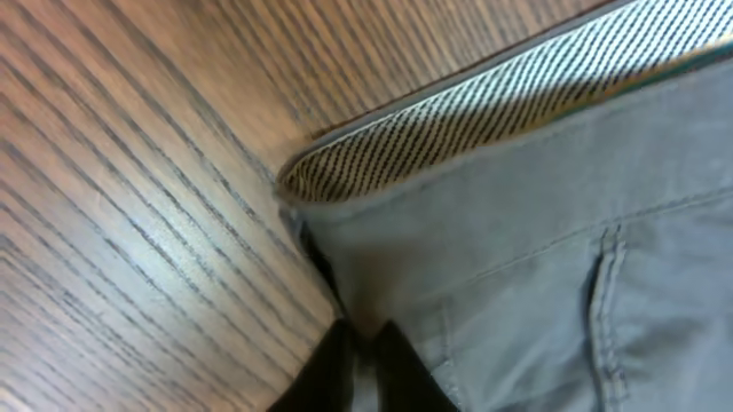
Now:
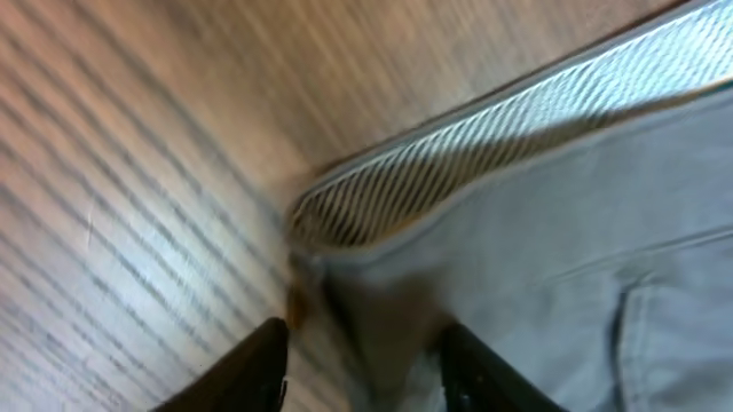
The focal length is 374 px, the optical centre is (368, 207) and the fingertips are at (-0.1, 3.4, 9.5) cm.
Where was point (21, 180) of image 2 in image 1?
[35, 145]
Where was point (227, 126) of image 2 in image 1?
[226, 96]
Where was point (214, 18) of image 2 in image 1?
out of view
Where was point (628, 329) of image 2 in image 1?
[600, 289]
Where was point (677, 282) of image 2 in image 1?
[651, 246]
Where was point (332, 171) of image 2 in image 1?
[324, 137]
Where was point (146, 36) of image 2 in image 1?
[148, 9]
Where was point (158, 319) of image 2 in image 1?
[166, 278]
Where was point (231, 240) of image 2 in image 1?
[233, 203]
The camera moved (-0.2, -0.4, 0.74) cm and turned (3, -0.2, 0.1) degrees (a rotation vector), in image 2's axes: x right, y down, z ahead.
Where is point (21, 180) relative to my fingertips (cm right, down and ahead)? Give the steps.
Same point in image 1: (35, 145)
Lens distortion: small
Corrected for the turn = (35, 145) rotated by (-3, 0.2, -0.1) degrees = (40, 166)
Disparity in x = 40 - 21 = 19 px
Pixels from centre = 40 - 368 = -328 px
Depth = (focal length * move right - pixels from centre * move ahead) / disparity = (374 * (-0.2) - (-328) * 0.74) / 19 = (-74.8 - (-242.72)) / 19 = 167.92 / 19 = 8.8 cm
Right of the camera = (x - centre x) * depth / focal length = (21 - 368) * 8.8 / 374 = -8.2 cm
Down from the camera = (y - centre y) * depth / focal length = (180 - 207) * 8.8 / 374 = -0.6 cm
From the fingertips = (right, down, depth) - fingertips = (-8.2, -0.6, 8.8) - (-0.1, 3.4, 9.5) = (-8.1, -4.0, -0.7) cm
Would closing now pinch that exact spot? no
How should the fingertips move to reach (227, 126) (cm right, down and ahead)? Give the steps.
Same point in image 1: (226, 96)
Lens distortion: small
Corrected for the turn = (226, 96) rotated by (-3, 0.2, -0.1) degrees = (229, 117)
Disparity in y = 117 - 126 = -9 px, too small to triangulate
Depth ~ 8.7 cm
Right of the camera = (x - centre x) * depth / focal length = (227 - 368) * 8.7 / 374 = -3.3 cm
Down from the camera = (y - centre y) * depth / focal length = (126 - 207) * 8.7 / 374 = -1.9 cm
From the fingertips = (right, down, depth) - fingertips = (-3.3, -1.9, 8.7) - (-0.1, 3.4, 9.5) = (-3.2, -5.3, -0.8) cm
Would closing now pinch that exact spot? no
